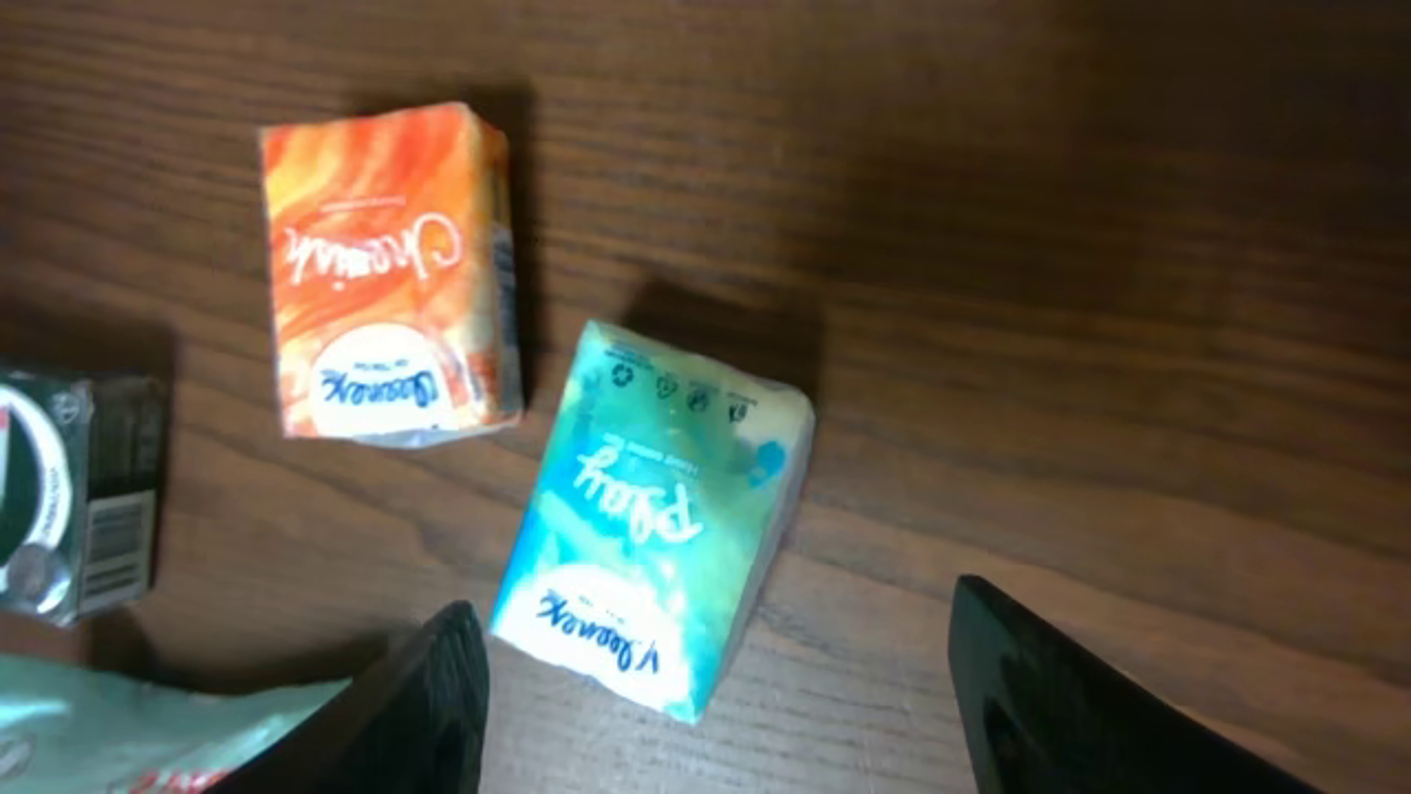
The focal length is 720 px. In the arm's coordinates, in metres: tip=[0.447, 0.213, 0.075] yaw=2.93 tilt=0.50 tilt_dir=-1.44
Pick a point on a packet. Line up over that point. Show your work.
Packet: at (664, 499)
Spot straight below the gripper: (742, 577)
Offset right in the picture ≈ -0.016 m
Offset up in the picture ≈ 0.015 m
Picture right, in the arm's axes = (cos(yaw), sin(yaw)) = (cos(2.93), sin(2.93)) = (-0.978, 0.210)
Picture up, in the arm's axes = (-sin(yaw), cos(yaw)) = (-0.210, -0.978)
Move = offset right × picture right + offset up × picture up = -0.016 × (-0.978, 0.210) + 0.015 × (-0.210, -0.978) = (0.012, -0.018) m
New position = tip + move = (0.447, 0.213) + (0.012, -0.018) = (0.459, 0.195) m
Length of the move = √(0.012² + (-0.018)²) = 0.022 m
Lined up before moving (within 0.02 m)? 0.022 ≥ 0.02, so no
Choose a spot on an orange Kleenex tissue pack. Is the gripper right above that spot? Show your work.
Orange Kleenex tissue pack: at (384, 184)
Spot straight below the gripper: (742, 577)
Offset right in the picture ≈ -0.080 m
Offset up in the picture ≈ 0.083 m
Picture right, in the arm's axes = (cos(yaw), sin(yaw)) = (cos(2.93), sin(2.93)) = (-0.978, 0.210)
Picture up, in the arm's axes = (-sin(yaw), cos(yaw)) = (-0.210, -0.978)
Move = offset right × picture right + offset up × picture up = -0.080 × (-0.978, 0.210) + 0.083 × (-0.210, -0.978) = (0.061, -0.098) m
New position = tip + move = (0.447, 0.213) + (0.061, -0.098) = (0.508, 0.115) m
Length of the move = √(0.061² + (-0.098)²) = 0.115 m
Lined up (within 0.02 m)? 0.115 ≥ 0.02, so no
